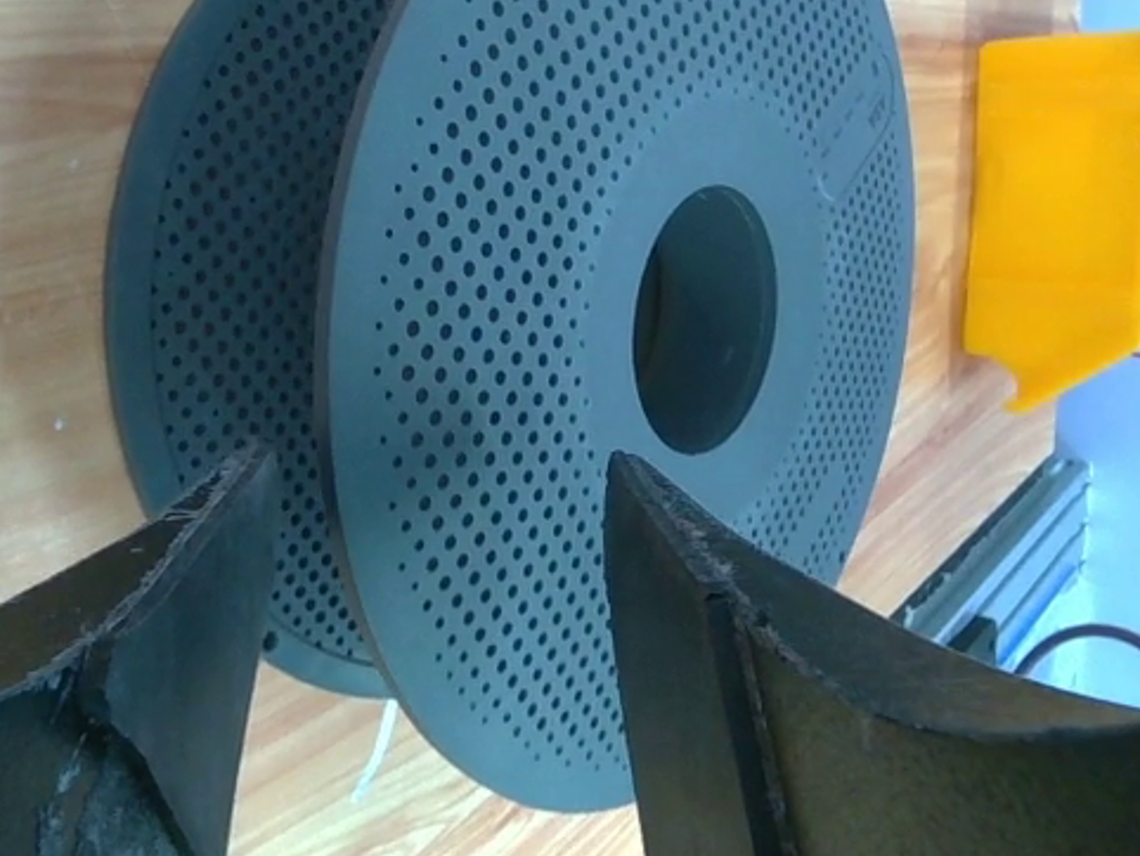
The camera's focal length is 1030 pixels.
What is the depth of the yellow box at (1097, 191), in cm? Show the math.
Physical span ≈ 14.7 cm
Edges: (1087, 376), (1107, 34)
Span in the image = √((1107 − 1087)² + (376 − 34)²) = 343 px
Depth = focal length × physical span / span in the image = 1030 × 14.7 / 343 = 44.1 cm
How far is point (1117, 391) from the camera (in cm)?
67.7
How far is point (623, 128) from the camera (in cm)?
17.7
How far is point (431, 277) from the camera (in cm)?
15.1
